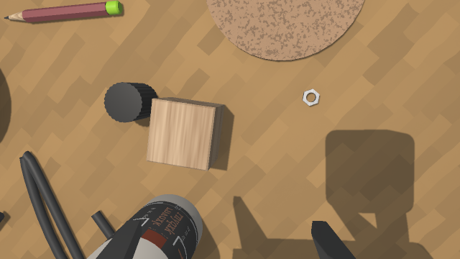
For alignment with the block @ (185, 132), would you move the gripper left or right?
Pretty sure it's left.
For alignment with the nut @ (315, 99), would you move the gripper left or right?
Pretty sure it's right.
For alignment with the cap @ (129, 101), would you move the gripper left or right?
Pretty sure it's left.
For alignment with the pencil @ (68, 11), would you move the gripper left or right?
Pretty sure it's left.
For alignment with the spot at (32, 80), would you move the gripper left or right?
Pretty sure it's left.
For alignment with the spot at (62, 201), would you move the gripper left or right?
Pretty sure it's left.
